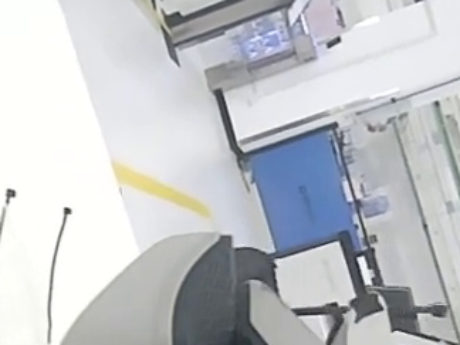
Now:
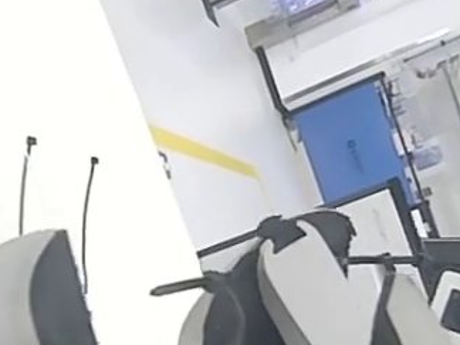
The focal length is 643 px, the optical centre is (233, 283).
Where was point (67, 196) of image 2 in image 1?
[38, 243]
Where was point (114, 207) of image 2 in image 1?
[81, 253]
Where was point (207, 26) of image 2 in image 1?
[169, 65]
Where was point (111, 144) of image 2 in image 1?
[75, 185]
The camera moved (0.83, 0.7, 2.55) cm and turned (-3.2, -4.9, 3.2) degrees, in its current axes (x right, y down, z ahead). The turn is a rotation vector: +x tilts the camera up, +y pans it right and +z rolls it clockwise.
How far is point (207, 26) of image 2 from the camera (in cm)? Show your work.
In image 1: (169, 65)
Lens distortion: small
Corrected for the turn = (169, 65) rotated by (3.2, 4.9, -3.2) degrees = (210, 28)
Parallax in x = 210 - 207 = 3 px, too small to triangulate
Depth ≈ 363.1 cm
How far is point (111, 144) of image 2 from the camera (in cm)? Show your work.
In image 1: (75, 185)
Lens distortion: small
Corrected for the turn = (75, 185) rotated by (3.2, 4.9, -3.2) degrees = (125, 157)
Parallax in x = 125 - 111 = 14 px
Pixels from centre = 125 - 233 = -108 px
Depth = (focal length * move right - pixels from centre * move ahead) / parallax = (643 * 0.83 - (-108) * 2.55) / 14 = (533.69 - (-275.4)) / 14 = 809.09 / 14 = 57.8 cm
